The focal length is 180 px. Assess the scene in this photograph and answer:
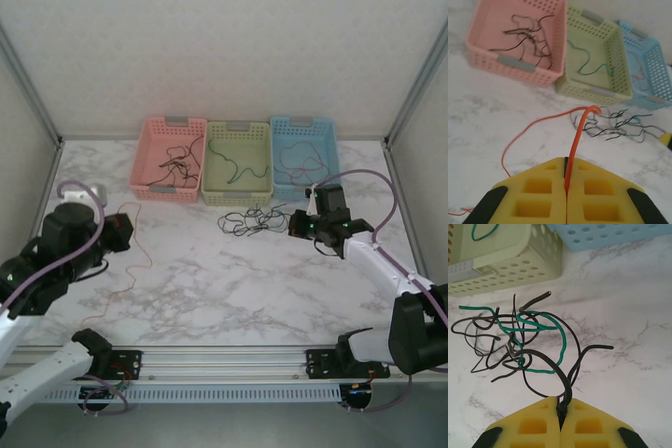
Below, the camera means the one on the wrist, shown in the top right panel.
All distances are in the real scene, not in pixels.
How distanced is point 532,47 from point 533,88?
0.129 meters

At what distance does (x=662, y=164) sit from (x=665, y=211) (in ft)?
0.444

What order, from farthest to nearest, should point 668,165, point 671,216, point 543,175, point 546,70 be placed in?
point 668,165
point 671,216
point 546,70
point 543,175

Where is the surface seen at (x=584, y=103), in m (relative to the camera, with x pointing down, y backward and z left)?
(-0.026, -0.529, -0.072)

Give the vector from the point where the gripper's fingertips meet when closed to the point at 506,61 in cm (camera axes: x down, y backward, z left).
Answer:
(-13.3, -28.4, 11.4)

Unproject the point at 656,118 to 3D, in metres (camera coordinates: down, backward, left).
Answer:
(0.025, -0.647, -0.352)

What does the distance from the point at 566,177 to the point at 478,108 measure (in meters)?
0.373

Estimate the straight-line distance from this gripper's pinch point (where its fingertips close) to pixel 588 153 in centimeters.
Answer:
39.0

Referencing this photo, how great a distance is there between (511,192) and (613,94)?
44.7 cm

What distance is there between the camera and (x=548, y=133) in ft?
1.458

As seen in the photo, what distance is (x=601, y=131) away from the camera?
515 mm

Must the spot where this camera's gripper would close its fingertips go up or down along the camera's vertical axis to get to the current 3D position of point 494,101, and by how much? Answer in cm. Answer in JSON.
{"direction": "up", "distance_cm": 5.3}

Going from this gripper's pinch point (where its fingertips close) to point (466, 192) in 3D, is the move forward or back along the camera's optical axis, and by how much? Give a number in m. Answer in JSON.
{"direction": "forward", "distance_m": 0.236}

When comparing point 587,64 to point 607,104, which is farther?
point 587,64

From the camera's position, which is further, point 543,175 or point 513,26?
point 513,26

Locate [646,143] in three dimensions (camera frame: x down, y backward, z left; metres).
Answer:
(0.102, -0.577, -0.280)

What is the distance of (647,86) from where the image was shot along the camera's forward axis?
69.3 centimetres

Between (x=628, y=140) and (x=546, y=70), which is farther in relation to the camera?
(x=628, y=140)

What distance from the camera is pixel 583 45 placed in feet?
2.024

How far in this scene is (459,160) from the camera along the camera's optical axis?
345 millimetres

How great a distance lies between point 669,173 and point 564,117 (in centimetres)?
39.9

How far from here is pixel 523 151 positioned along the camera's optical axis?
0.403 meters

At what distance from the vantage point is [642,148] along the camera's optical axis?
56.1 cm

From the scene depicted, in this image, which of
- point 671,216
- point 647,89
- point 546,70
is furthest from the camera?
point 647,89

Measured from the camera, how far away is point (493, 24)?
0.490 m

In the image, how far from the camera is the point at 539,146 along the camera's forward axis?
0.422 metres

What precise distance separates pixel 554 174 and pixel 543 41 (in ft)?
1.717
